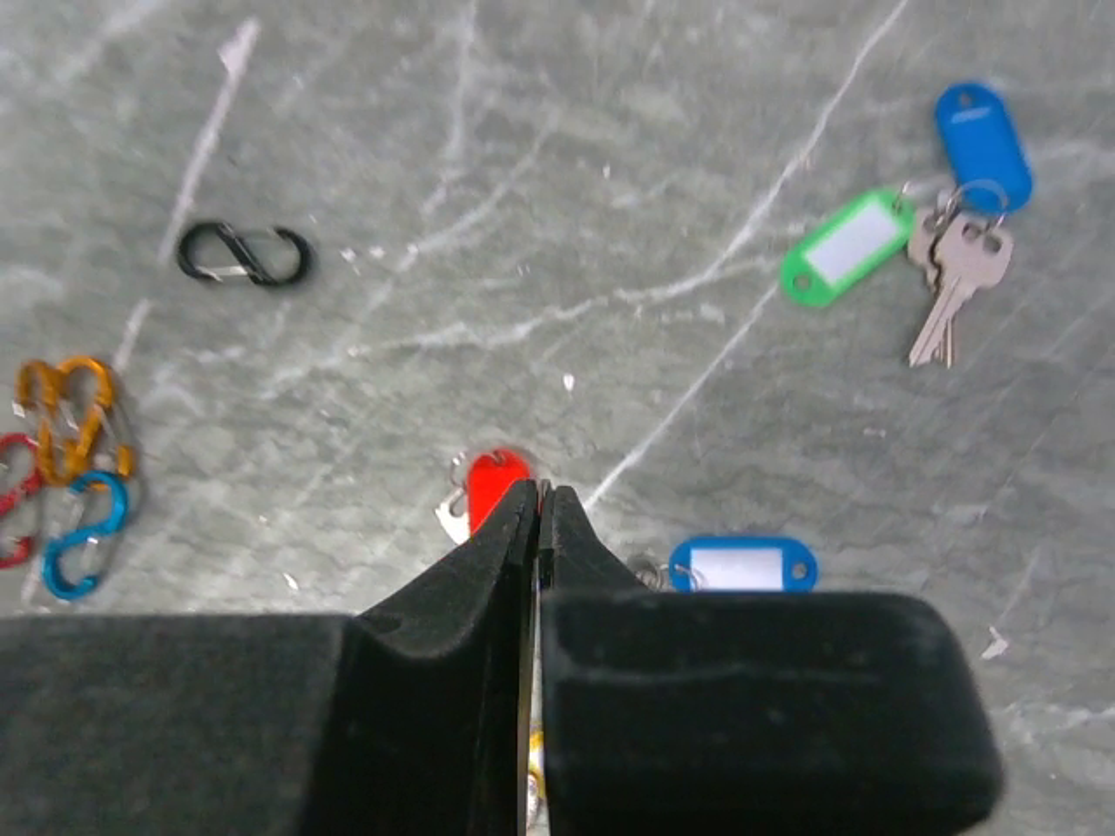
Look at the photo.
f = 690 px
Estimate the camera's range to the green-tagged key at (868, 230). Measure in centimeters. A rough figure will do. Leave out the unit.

23

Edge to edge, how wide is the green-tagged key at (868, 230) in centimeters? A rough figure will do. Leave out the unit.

2

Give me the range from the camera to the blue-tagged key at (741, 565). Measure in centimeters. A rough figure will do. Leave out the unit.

23

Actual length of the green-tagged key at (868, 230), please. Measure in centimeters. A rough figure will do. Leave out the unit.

5

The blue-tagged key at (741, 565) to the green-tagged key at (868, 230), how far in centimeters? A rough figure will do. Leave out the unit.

12

